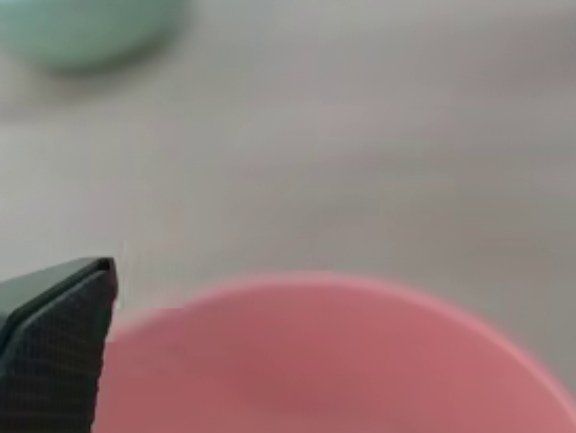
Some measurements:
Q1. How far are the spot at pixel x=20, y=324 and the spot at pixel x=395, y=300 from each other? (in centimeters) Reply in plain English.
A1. The spot at pixel x=395, y=300 lies at a distance from the spot at pixel x=20, y=324 of about 12 centimeters.

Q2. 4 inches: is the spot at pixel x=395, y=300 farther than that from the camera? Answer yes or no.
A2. Yes.

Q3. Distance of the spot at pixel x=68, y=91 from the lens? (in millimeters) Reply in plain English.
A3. The spot at pixel x=68, y=91 appears at a camera distance of 398 millimeters.

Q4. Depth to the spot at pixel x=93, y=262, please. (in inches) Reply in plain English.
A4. Relative to the camera, the spot at pixel x=93, y=262 sits at a depth of 4 inches.

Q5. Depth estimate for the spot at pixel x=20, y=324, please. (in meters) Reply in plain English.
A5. In camera coordinates, the spot at pixel x=20, y=324 has a depth of 0.08 meters.

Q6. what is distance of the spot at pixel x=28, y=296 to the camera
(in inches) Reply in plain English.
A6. The spot at pixel x=28, y=296 appears at a camera distance of 3 inches.

